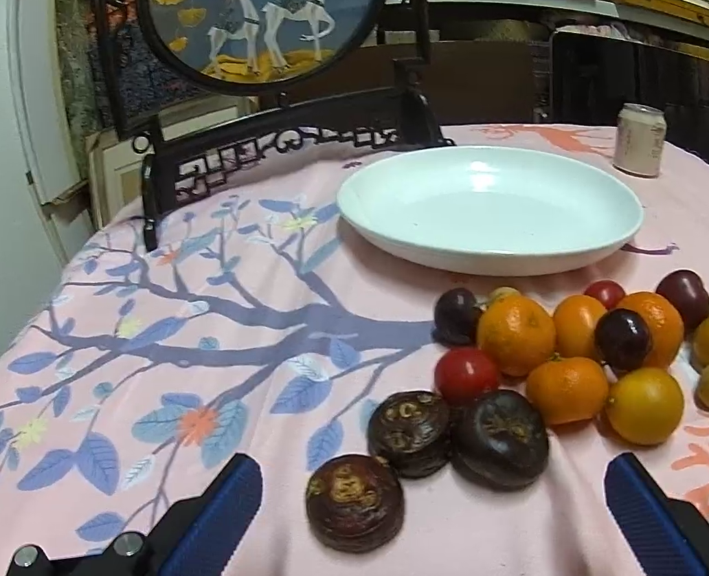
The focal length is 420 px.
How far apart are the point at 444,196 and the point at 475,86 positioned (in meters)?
0.910

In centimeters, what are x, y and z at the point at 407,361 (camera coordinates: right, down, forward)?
(2.9, 4.0, 22.5)

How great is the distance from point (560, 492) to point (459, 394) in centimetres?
6.3

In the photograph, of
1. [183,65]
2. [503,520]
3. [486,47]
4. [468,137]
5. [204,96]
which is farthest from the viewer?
[204,96]

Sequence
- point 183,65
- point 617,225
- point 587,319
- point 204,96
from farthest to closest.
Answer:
point 204,96 > point 183,65 > point 617,225 > point 587,319

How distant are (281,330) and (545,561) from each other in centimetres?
20.0

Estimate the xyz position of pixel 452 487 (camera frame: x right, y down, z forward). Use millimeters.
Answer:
(39, 83, 159)

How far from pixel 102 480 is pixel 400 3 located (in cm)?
58.5

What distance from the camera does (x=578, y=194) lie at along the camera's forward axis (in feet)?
1.190

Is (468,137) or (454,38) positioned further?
(454,38)

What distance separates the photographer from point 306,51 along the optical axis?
0.463 meters

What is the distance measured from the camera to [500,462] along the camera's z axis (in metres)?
0.145

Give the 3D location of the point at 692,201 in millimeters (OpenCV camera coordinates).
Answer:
(376, -114, 363)

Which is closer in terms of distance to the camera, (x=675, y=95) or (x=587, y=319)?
(x=587, y=319)

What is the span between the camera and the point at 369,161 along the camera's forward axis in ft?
1.780

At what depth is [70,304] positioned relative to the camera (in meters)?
0.354

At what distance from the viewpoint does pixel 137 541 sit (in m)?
0.068

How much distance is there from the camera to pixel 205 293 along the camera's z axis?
32.3 centimetres

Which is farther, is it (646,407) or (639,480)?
(646,407)

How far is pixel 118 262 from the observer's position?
0.417 metres

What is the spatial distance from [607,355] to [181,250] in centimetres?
38.0

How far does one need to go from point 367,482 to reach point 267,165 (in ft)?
1.702

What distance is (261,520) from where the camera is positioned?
0.519 feet
